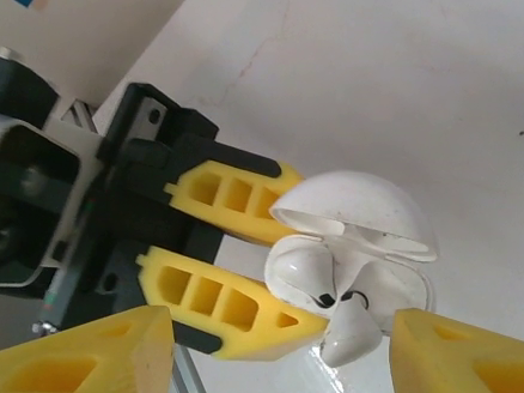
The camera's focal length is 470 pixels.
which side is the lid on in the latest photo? right
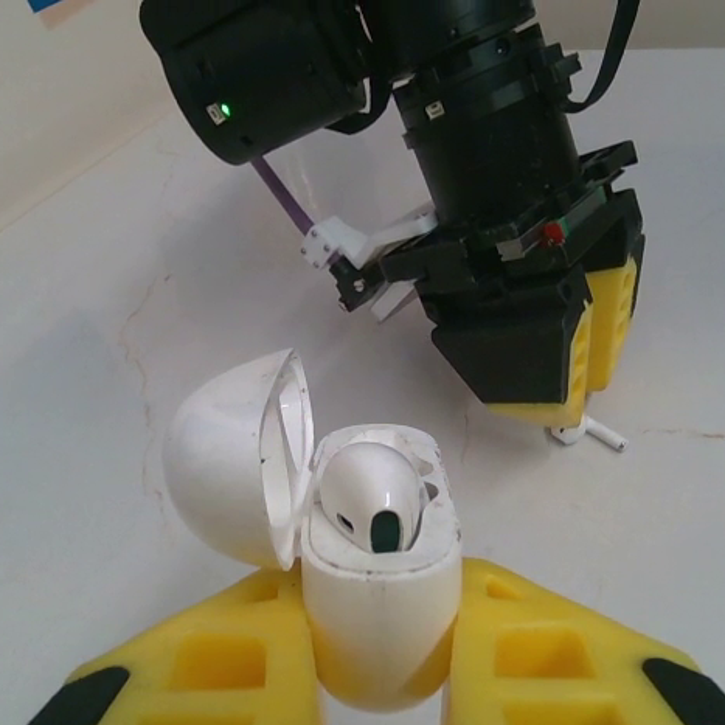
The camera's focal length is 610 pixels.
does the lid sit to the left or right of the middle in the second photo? left
